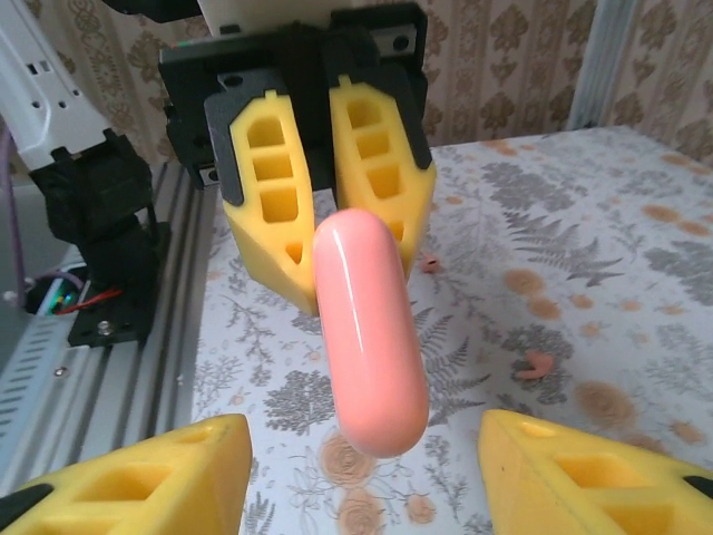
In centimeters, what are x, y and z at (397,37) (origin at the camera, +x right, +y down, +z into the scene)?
(1.4, -8.5, 16.0)

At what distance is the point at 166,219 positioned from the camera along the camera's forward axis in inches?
22.75

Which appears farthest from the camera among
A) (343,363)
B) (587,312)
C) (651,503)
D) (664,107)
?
(664,107)

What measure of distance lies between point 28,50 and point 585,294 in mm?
517

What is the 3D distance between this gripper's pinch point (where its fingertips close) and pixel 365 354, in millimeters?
16

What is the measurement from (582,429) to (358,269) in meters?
0.288

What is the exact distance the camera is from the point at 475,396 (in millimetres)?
336

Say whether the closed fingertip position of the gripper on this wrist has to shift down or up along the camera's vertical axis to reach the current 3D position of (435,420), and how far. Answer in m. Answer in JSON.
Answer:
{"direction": "down", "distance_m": 0.078}

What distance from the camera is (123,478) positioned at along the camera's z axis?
71 mm

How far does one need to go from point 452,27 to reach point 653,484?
771 mm

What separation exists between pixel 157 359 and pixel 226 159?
0.320m

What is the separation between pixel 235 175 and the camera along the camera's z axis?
0.409 ft

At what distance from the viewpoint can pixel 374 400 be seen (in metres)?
0.095

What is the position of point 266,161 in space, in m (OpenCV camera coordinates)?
(-0.027, -0.031, 0.128)

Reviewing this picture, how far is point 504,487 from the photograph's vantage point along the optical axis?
0.079 metres

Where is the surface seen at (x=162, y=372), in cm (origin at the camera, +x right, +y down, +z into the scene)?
(-17.3, 9.3, 37.9)

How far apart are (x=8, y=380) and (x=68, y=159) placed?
195 millimetres

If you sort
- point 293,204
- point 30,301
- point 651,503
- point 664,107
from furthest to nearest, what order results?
1. point 664,107
2. point 30,301
3. point 293,204
4. point 651,503

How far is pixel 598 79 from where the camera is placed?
0.783m

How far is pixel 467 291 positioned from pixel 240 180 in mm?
344

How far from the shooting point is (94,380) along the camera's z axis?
365mm

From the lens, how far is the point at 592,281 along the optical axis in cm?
43.7

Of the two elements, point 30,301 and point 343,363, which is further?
point 30,301

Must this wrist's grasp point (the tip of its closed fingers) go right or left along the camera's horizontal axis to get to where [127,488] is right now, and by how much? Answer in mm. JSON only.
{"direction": "left", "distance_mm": 40}

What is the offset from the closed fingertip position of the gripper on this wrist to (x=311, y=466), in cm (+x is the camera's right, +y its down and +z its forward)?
(-3.4, 10.1, 20.4)

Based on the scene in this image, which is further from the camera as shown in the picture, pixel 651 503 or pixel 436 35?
pixel 436 35

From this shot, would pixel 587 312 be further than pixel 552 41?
No
